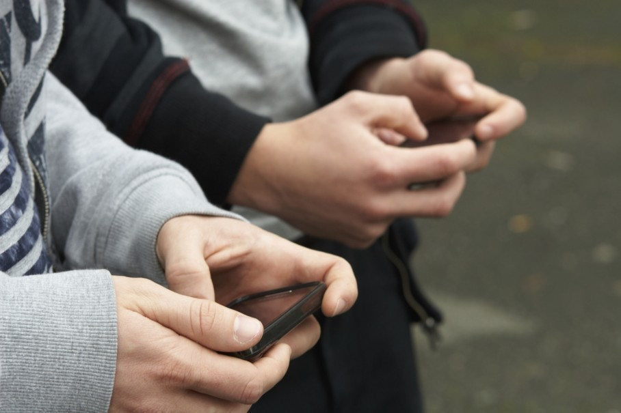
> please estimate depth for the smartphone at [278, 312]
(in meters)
about 1.032 m
